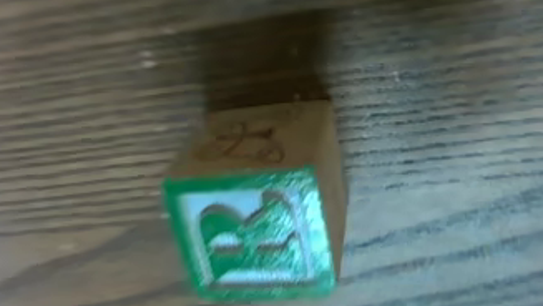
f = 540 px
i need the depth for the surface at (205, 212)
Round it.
4 inches

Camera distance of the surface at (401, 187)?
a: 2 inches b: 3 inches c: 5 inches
c: 5 inches

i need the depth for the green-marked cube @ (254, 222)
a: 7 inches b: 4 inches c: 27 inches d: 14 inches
b: 4 inches

